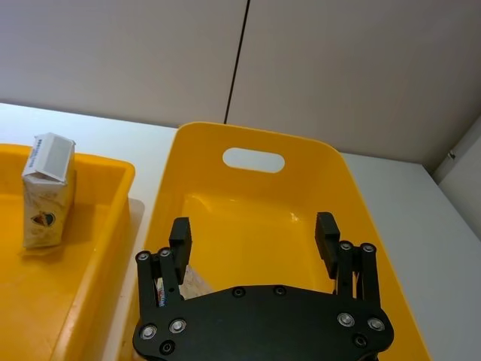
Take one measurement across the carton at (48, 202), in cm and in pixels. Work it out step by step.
Physical size ≈ 11.8 cm
Endpoints: (48, 133), (48, 245)
Size in the image = 245 − 133 = 112 px
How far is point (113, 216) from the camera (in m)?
0.284
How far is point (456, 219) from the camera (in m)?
0.522
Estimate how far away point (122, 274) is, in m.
0.318
